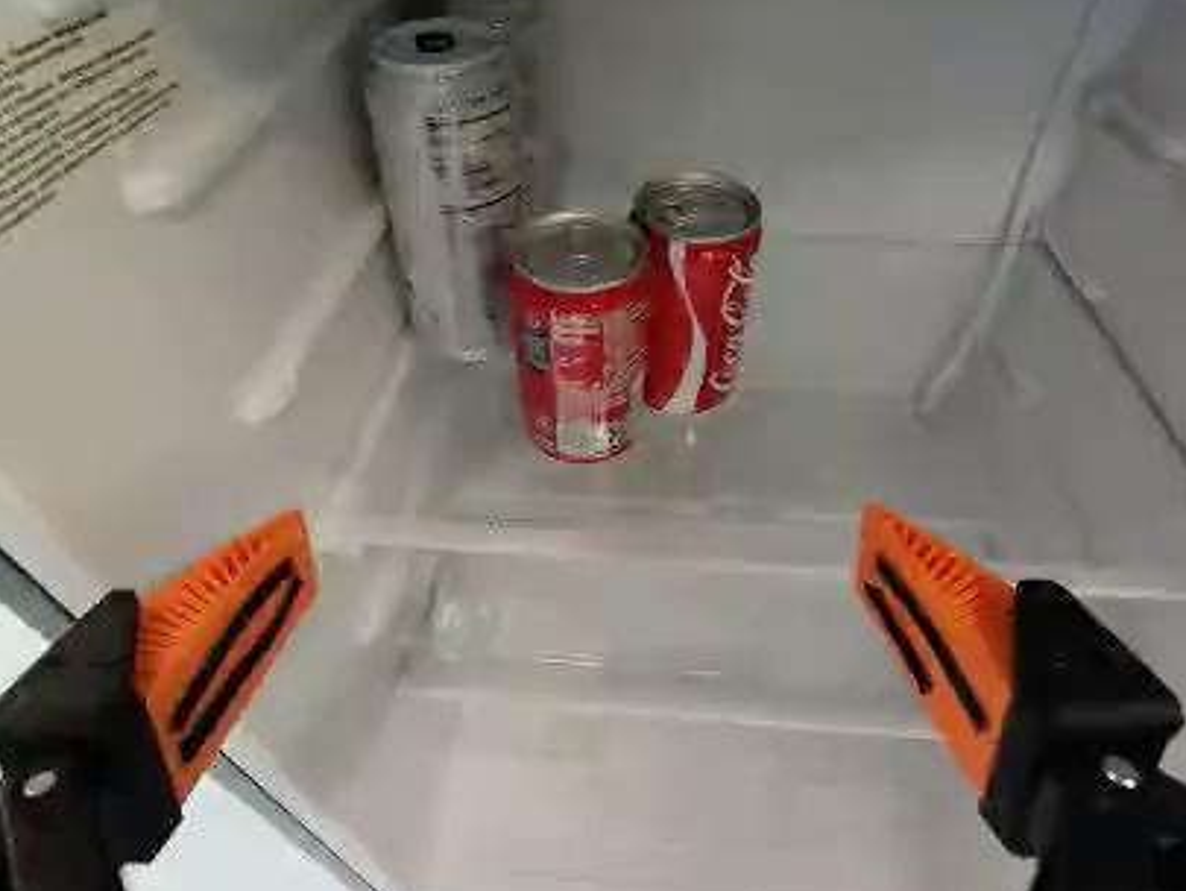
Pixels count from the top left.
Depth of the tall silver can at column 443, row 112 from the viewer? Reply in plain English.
Roughly 286 millimetres from the viewpoint.

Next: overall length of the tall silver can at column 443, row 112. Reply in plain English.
close to 160 millimetres

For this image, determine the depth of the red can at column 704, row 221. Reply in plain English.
294 millimetres from the camera.

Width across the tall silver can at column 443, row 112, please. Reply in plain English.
I'd estimate 61 millimetres.

